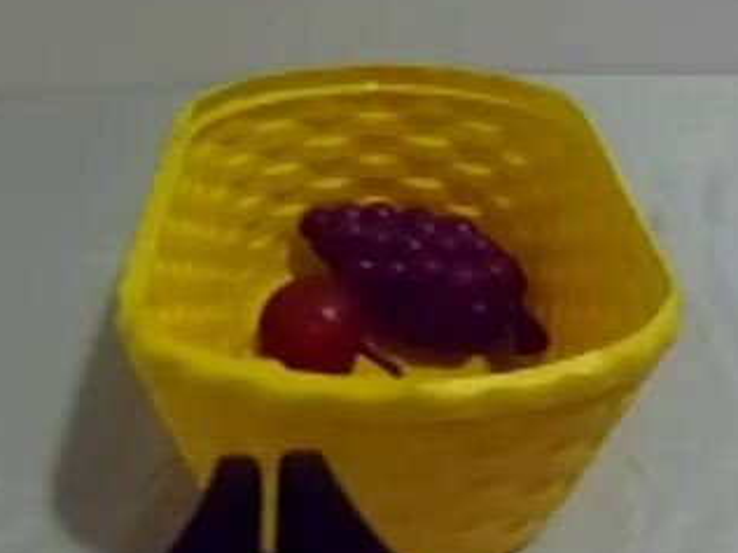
Question: How do the spot at (409, 479) and the spot at (54, 22) compare, which is closer to the camera?
Answer: The spot at (409, 479).

Question: does the camera sit more than 300 mm from the spot at (732, 274)
Answer: Yes.

Question: For the spot at (671, 162) and the spot at (697, 547), how much farther from the camera is the first, in mm?
Answer: 246 mm.

Question: Determine whether the spot at (232, 288) is positioned at a distance of less than 200 mm from the camera.
Answer: No.

Question: Checking: how far is the spot at (697, 547) from the spot at (732, 274), in mm?
Answer: 194 mm.

Question: distance from camera to the spot at (344, 318), in mm?
Answer: 387 mm.

